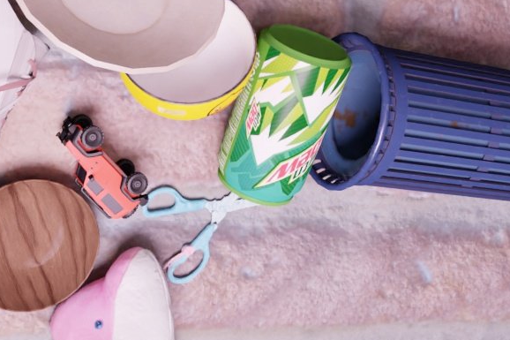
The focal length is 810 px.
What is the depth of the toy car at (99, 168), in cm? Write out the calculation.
Edge pixels: (64, 119), (145, 204)
Physical size ≈ 10.1 cm
Apparent size = √((145 - 64)² + (204 - 119)²) = 117 px
Depth = focal length × physical size / apparent size = 810 × 10.1 / 117 = 69.9 cm
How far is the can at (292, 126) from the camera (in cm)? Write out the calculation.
Edge pixels: (311, 31), (251, 202)
Physical size ≈ 15.9 cm
Apparent size = √((311 - 251)² + (202 - 31)²) = 181 px
Depth = focal length × physical size / apparent size = 810 × 15.9 / 181 = 71.2 cm
